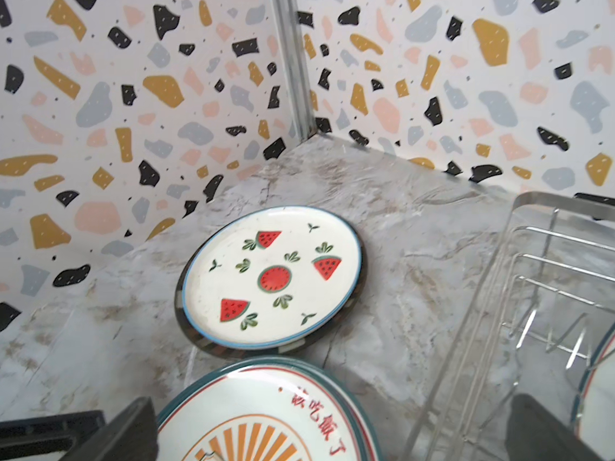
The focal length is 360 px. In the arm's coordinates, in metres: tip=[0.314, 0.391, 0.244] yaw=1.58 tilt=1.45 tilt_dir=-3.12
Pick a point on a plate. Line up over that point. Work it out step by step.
Plate: pixel (274, 274)
Spot straight below the gripper: below the image
Offset right in the image ≈ -0.092 m
Offset up in the image ≈ 0.266 m
Image right, in the arm's axes = (cos(yaw), sin(yaw)) = (cos(1.58), sin(1.58)) = (-0.009, 1.000)
Image up, in the arm's axes = (-sin(yaw), cos(yaw)) = (-1.000, -0.009)
Move = offset right × image right + offset up × image up = -0.092 × (-0.009, 1.000) + 0.266 × (-1.000, -0.009) = (-0.265, -0.094) m
Goal = tip + move = (0.314, 0.391) + (-0.265, -0.094) = (0.049, 0.297) m
Length of the move = √((-0.265)² + (-0.094)²) = 0.281 m
Lined up already (within 0.02 m)? 0.281 ≥ 0.02, so no
